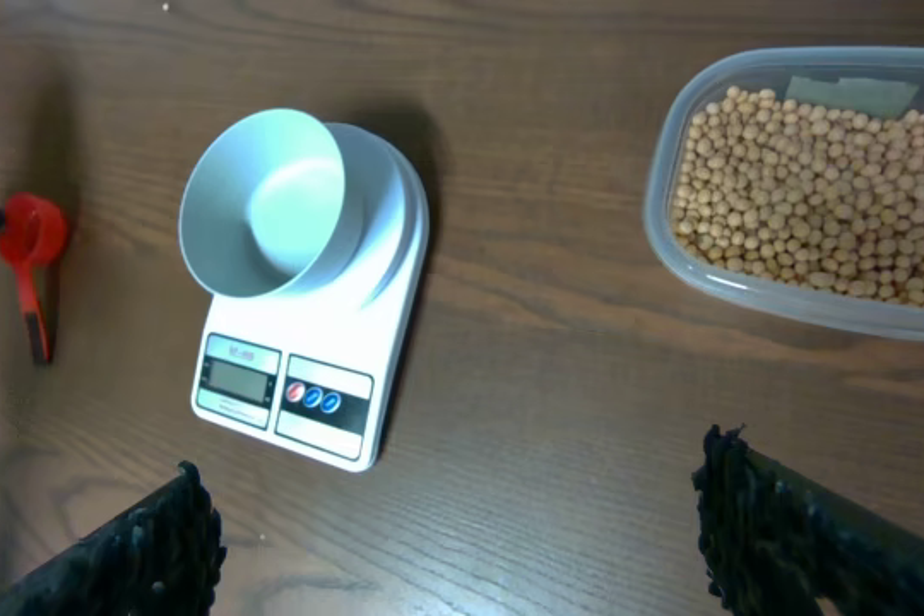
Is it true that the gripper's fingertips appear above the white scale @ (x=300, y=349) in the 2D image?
nope
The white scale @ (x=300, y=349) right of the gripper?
nope
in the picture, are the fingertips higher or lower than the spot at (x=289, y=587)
higher
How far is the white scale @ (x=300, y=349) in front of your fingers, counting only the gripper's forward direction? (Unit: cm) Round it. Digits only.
25
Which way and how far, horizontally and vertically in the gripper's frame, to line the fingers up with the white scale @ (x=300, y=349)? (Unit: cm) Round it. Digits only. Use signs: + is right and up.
-9, -11
